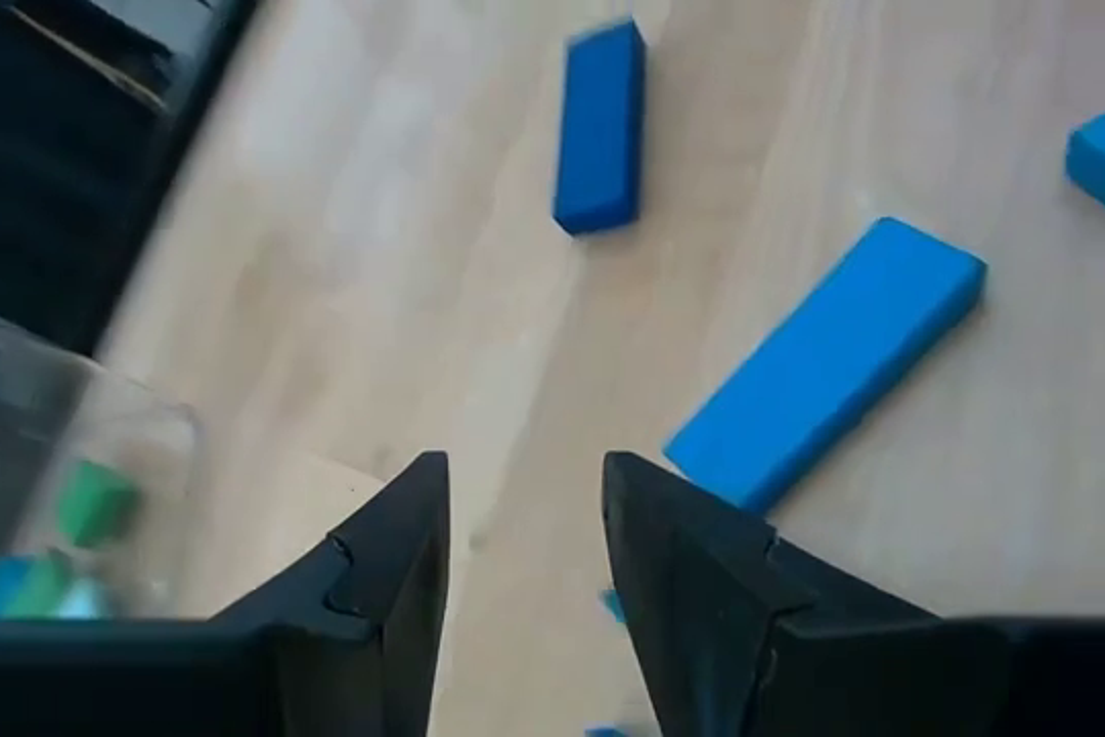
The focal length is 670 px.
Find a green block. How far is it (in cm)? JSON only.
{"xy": [99, 494], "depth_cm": 29.9}
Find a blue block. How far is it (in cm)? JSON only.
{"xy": [895, 295], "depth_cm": 14.7}
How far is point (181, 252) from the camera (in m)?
0.384
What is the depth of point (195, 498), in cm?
29.5
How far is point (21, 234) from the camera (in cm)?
124.1
